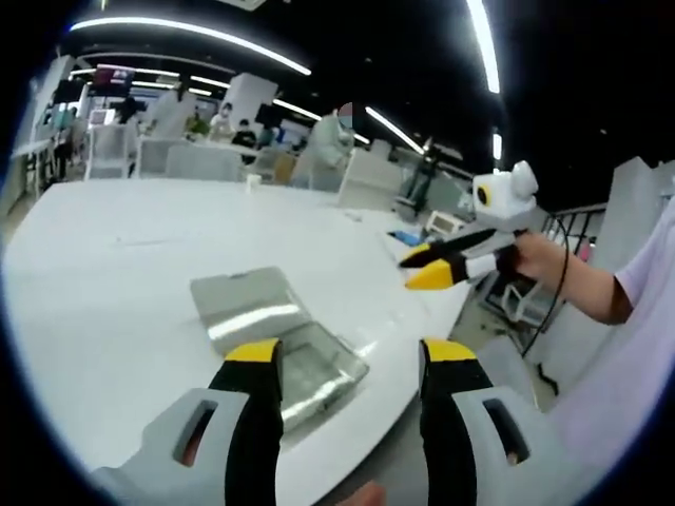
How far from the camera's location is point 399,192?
1.784 metres

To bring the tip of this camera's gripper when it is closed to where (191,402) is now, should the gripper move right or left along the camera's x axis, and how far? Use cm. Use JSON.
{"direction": "left", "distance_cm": 5.0}

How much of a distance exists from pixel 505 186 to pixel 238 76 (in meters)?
5.924

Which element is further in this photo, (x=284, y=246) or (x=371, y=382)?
(x=284, y=246)

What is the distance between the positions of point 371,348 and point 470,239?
25.8cm

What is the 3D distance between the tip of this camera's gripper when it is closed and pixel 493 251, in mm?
180

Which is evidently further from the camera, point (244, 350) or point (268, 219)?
point (268, 219)

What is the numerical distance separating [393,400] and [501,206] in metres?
0.310

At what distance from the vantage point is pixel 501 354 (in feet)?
0.797

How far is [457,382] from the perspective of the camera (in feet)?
0.217

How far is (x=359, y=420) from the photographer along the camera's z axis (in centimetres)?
23.5

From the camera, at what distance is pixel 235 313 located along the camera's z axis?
11.08 inches

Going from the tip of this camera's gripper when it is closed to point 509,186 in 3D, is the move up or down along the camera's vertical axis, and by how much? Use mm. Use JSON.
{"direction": "up", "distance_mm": 116}

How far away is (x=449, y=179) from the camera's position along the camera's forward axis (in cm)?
485.3

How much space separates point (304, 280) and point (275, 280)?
14.9cm

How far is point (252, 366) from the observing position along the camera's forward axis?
0.079 meters

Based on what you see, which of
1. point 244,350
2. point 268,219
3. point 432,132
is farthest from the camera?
point 432,132

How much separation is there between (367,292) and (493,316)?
273.9 centimetres

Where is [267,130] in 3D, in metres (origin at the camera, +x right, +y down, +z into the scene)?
(-1.345, -1.959, 3.308)

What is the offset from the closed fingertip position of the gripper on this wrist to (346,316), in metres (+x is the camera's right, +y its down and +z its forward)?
(0.003, 0.097, 0.322)

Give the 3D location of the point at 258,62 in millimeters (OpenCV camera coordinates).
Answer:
(-1877, -3918, 3353)

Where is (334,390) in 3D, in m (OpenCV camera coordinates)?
(-0.014, 0.181, 0.237)

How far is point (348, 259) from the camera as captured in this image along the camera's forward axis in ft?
2.314

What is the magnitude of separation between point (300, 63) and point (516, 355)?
179.33 inches

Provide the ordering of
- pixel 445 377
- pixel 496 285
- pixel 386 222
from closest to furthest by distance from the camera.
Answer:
pixel 445 377 < pixel 386 222 < pixel 496 285

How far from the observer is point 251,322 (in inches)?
11.34

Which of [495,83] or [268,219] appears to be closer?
[268,219]
